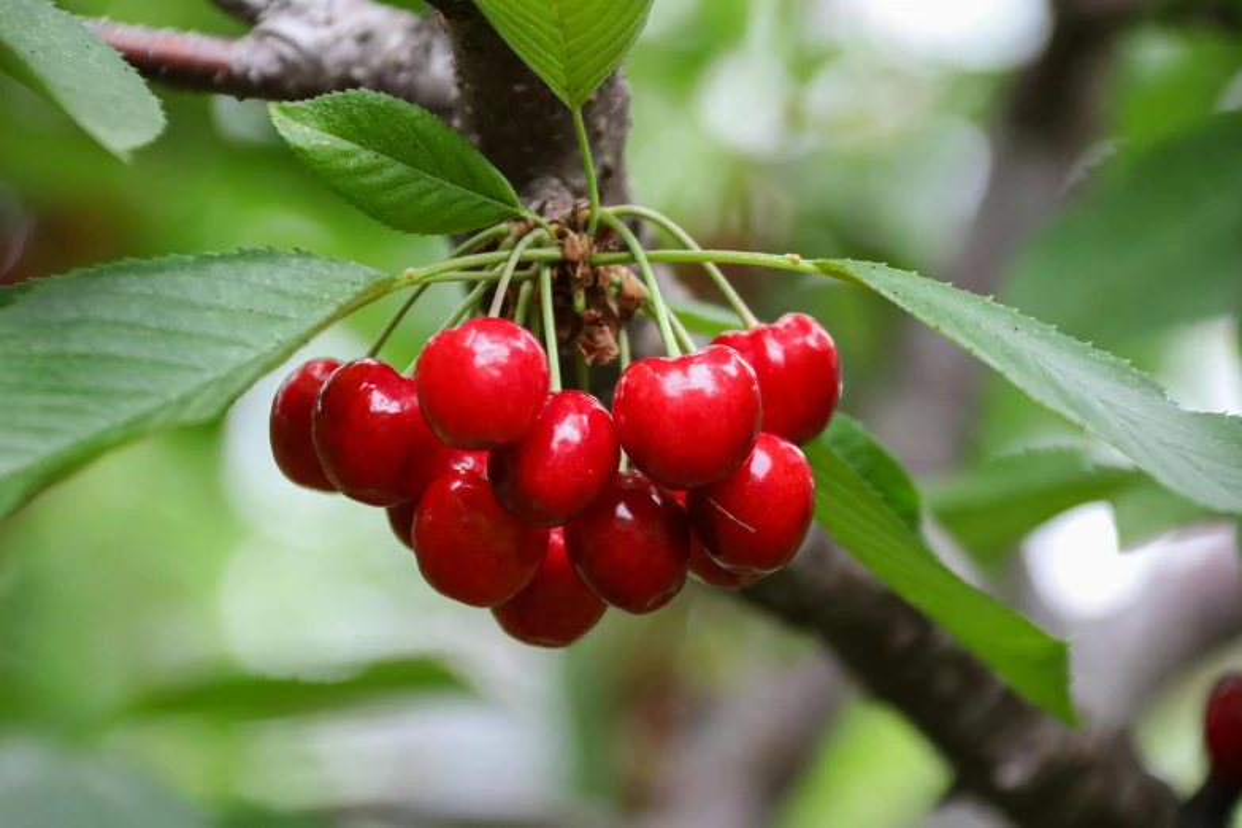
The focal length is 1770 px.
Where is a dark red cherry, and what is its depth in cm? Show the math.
Location: (687, 416)
Edge pixels: (617, 438), (759, 391)
Apparent size = sqrt((759 - 617)**2 + (438 - 391)**2) = 150 px
Real size ~ 2.1 cm
Distance = focal length * real size / apparent size = 1770 * 2.1 / 150 = 24.8 cm
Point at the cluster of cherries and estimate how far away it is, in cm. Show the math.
Location: (560, 462)
Edge pixels: (279, 462), (808, 467)
Apparent size = sqrt((808 - 279)**2 + (467 - 462)**2) = 529 px
Real size ~ 7.8 cm
Distance = focal length * real size / apparent size = 1770 * 7.8 / 529 = 26.1 cm
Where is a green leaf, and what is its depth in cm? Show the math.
Location: (295, 693)
Edge pixels: (121, 713), (457, 678)
Apparent size = sqrt((457 - 121)**2 + (713 - 678)**2) = 338 px
Real size ~ 9.6 cm
Distance = focal length * real size / apparent size = 1770 * 9.6 / 338 = 50.3 cm
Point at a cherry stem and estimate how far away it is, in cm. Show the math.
Location: (693, 246)
Edge pixels: (624, 205), (759, 321)
Apparent size = sqrt((759 - 624)**2 + (321 - 205)**2) = 178 px
Real size ~ 2.9 cm
Distance = focal length * real size / apparent size = 1770 * 2.9 / 178 = 28.8 cm
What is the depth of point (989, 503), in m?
0.414
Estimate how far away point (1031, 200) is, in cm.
64.5
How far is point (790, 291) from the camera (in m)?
0.687
